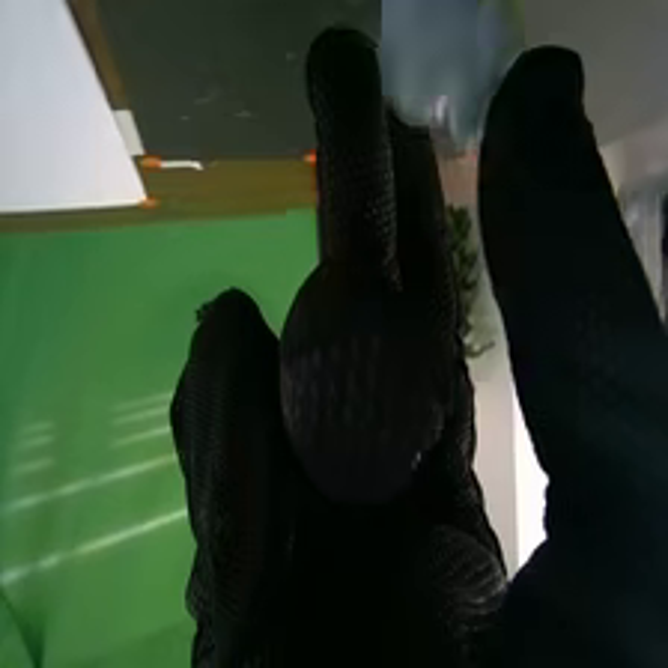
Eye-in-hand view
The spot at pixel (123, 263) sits 41.9 inches from the camera.
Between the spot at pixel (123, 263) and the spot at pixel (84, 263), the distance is 4.3 inches.
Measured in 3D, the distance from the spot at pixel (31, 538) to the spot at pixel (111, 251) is 22.4 inches.
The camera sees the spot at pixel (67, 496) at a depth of 42.4 inches.
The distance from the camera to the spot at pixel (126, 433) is 43.7 inches.
